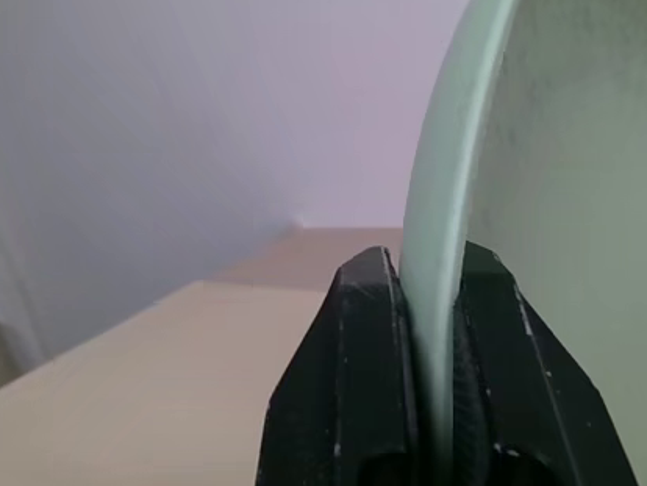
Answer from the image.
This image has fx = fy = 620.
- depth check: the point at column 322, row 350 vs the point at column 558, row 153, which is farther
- the point at column 558, row 153
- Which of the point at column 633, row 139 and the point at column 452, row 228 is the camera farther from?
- the point at column 633, row 139
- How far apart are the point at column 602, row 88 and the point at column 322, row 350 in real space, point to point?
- 110mm
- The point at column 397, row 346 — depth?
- 65mm
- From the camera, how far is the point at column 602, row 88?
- 141mm
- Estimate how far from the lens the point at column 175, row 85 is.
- 877mm
